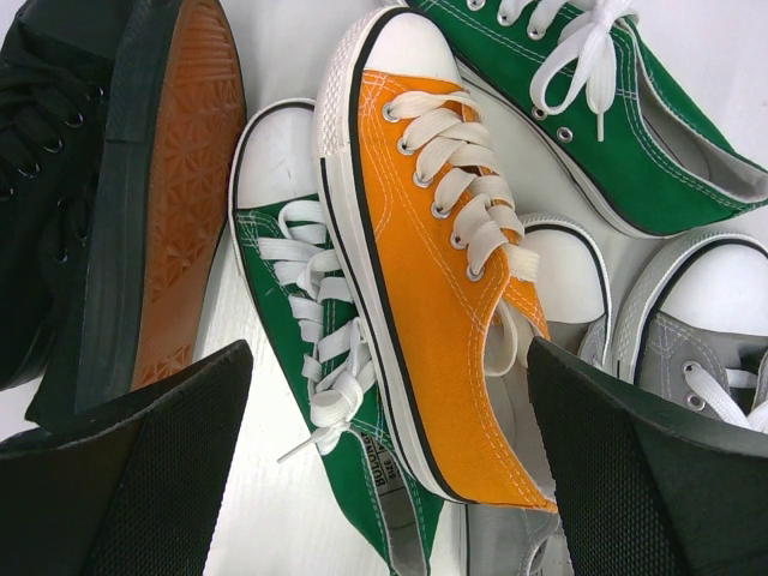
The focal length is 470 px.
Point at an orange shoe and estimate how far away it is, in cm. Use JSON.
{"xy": [425, 227], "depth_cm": 21.0}
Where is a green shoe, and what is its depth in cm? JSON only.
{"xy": [663, 174], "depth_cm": 22.9}
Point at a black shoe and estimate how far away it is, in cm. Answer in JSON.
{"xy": [177, 101], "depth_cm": 20.2}
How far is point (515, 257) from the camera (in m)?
0.190
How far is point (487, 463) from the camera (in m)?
0.193
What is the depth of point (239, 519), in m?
0.299
